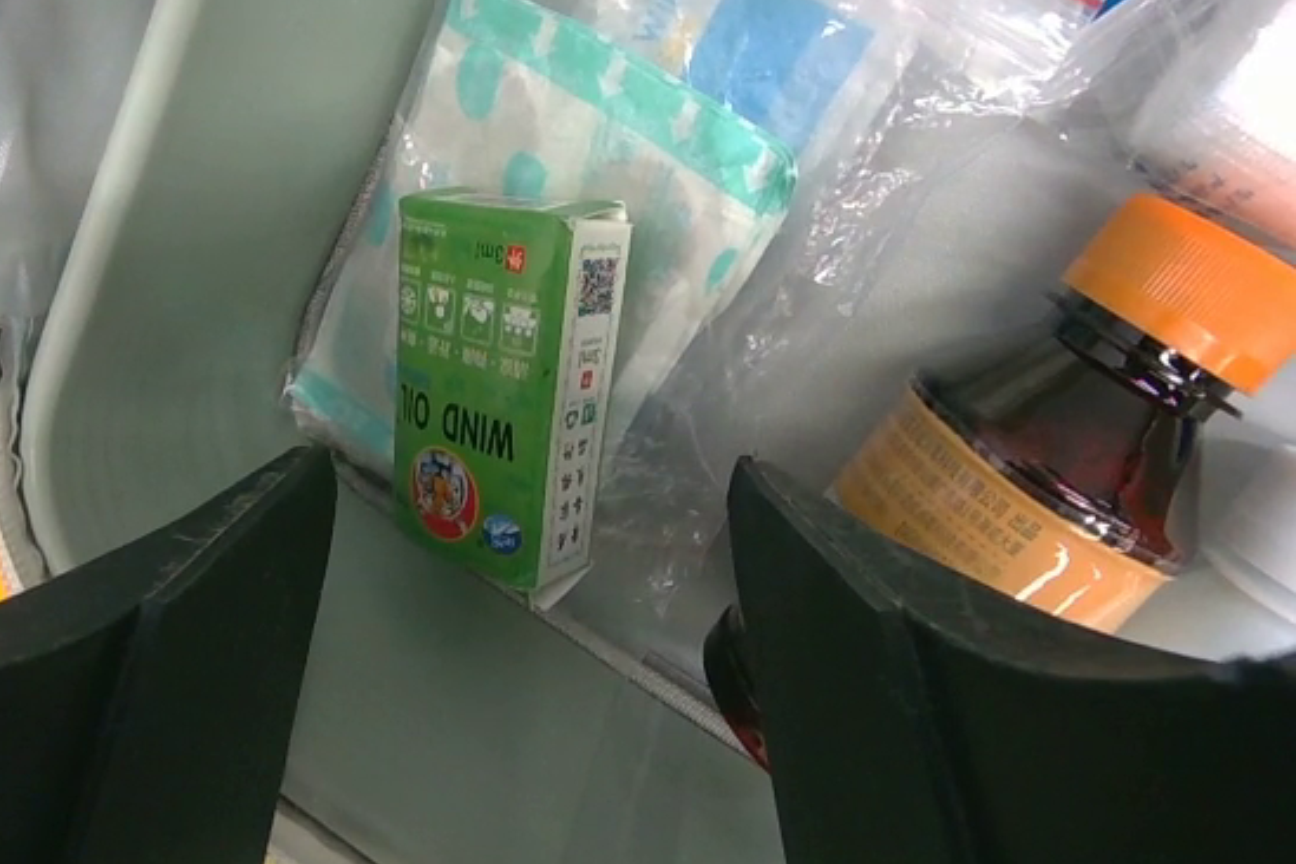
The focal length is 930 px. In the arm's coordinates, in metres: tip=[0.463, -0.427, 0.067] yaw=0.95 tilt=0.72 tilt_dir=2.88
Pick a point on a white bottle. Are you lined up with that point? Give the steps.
White bottle: pixel (1231, 607)
Going straight down, the gripper lands at: (527, 468)
Offset right in the image ≈ 0.103 m
Offset up in the image ≈ -0.013 m
Image right, in the arm's axes = (cos(yaw), sin(yaw)) = (cos(0.95), sin(0.95)) = (0.582, 0.813)
Image up, in the arm's axes = (-sin(yaw), cos(yaw)) = (-0.813, 0.582)
Move = offset right * image right + offset up * image up = 0.103 * (0.582, 0.813) + (-0.013) * (-0.813, 0.582) = (0.071, 0.076) m
New position = tip + move = (0.463, -0.427) + (0.071, 0.076) = (0.534, -0.351) m
Distance to move = sqrt(0.071^2 + 0.076^2) = 0.104 m
Lined up (within 0.02 m)? 0.104 >= 0.02, so no
